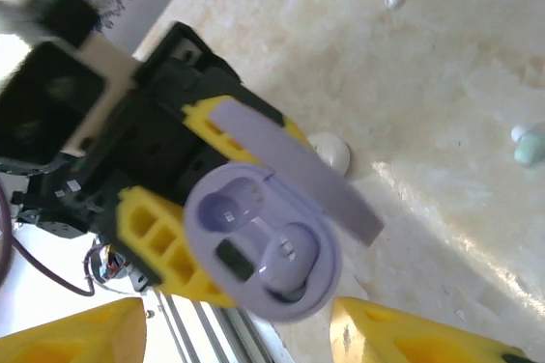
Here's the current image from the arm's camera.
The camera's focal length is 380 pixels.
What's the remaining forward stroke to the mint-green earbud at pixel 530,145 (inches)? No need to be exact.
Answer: approx. 6 inches
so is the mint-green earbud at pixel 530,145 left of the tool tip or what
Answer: nope
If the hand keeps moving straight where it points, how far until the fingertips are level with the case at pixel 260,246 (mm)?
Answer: approx. 31 millimeters
